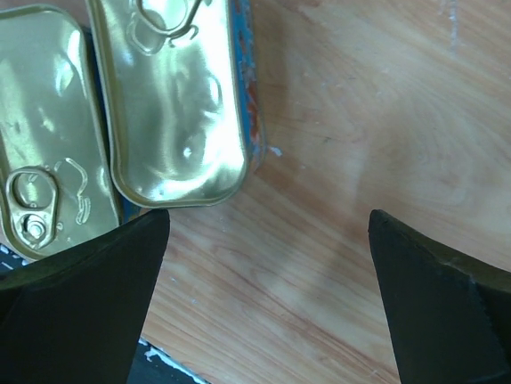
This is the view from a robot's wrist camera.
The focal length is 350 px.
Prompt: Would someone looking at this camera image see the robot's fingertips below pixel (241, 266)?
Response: No.

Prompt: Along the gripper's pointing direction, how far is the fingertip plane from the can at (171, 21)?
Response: 0.041 metres from the fingertips.

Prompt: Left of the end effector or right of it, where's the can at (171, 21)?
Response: The answer is left.

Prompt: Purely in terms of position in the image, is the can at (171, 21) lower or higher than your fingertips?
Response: The can at (171, 21) is higher in the image.

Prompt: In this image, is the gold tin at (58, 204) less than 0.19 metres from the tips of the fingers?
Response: Yes.

